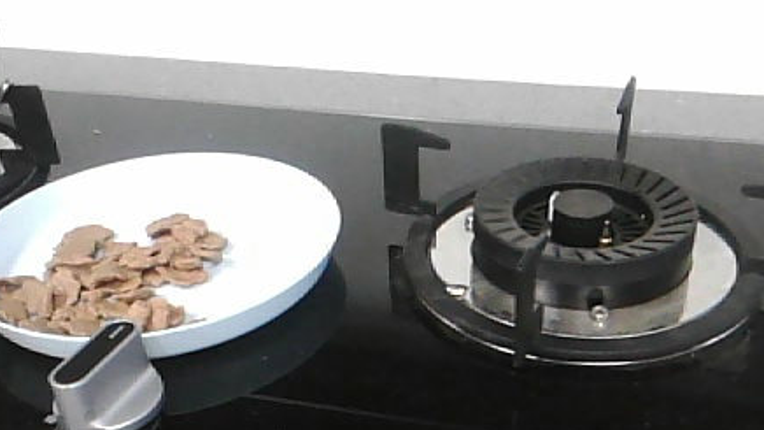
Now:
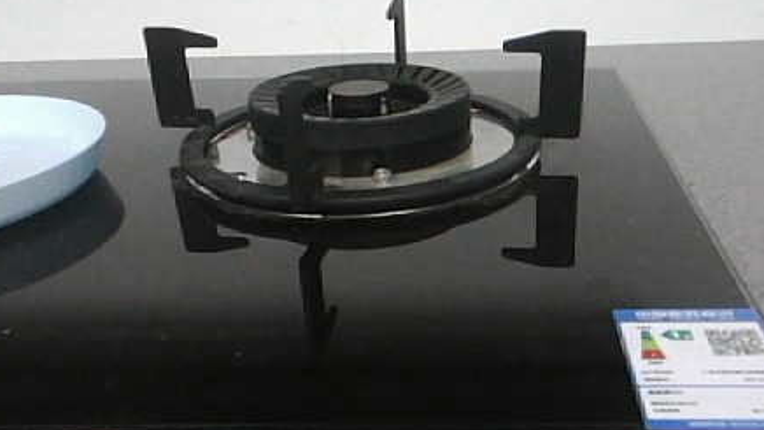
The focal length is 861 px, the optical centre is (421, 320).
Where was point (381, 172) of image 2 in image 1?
[598, 311]
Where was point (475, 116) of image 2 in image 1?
[696, 227]
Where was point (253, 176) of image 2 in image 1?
[472, 290]
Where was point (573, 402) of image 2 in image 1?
out of view
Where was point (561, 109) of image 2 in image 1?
out of view
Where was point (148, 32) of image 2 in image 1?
[385, 130]
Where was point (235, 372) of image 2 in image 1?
out of view
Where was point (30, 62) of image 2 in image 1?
[253, 65]
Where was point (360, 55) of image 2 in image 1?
[571, 87]
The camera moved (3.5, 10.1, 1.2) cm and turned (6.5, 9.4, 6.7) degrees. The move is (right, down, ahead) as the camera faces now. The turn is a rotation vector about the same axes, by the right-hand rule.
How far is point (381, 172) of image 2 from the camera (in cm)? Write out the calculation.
Same point in image 1: (598, 311)
Lens distortion: small
Without the rotation = (598, 311) rotated by (-6.5, -9.4, -6.7) degrees = (458, 396)
Disparity in y = 396 - 172 = 224 px
Pixels from centre = 396 - 320 = 76 px
Depth = (focal length · move down - pixels from centre · move ahead) / disparity = (861 · 10.1 - 76 · 1.2) / 224 = (8696.1 - 91.2) / 224 = 8604.9 / 224 = 38.4 cm
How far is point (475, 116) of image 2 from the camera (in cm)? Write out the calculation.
Same point in image 1: (696, 227)
Lens distortion: small
Without the rotation = (696, 227) rotated by (-6.5, -9.4, -6.7) degrees = (539, 305)
Disparity in y = 305 - 116 = 189 px
Pixels from centre = 305 - 320 = -15 px
Depth = (focal length · move down - pixels from centre · move ahead) / disparity = (861 · 10.1 - (-15) · 1.2) / 189 = (8696.1 - (-18)) / 189 = 8714.1 / 189 = 46.1 cm
